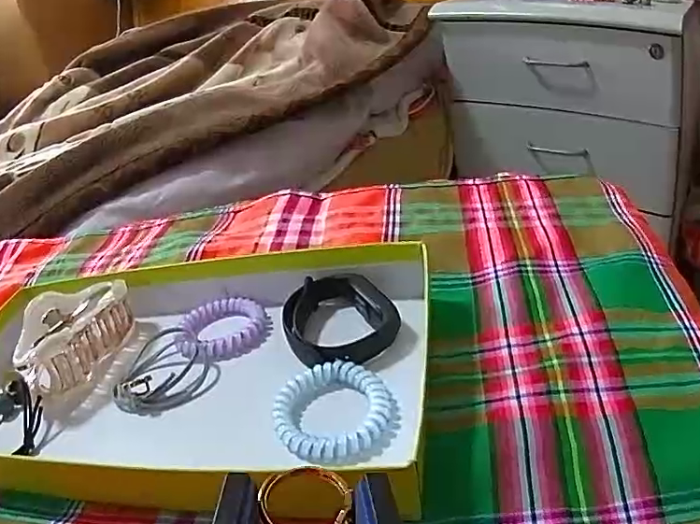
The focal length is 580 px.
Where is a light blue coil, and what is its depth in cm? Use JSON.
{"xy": [317, 380], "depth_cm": 27.0}
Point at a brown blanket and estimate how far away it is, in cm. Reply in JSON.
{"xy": [26, 182], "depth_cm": 62.5}
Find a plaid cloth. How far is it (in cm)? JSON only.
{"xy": [603, 477], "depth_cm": 19.8}
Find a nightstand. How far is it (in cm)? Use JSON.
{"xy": [562, 89], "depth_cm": 73.3}
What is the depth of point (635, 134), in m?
0.697
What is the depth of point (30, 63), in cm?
180.5
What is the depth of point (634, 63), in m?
0.632
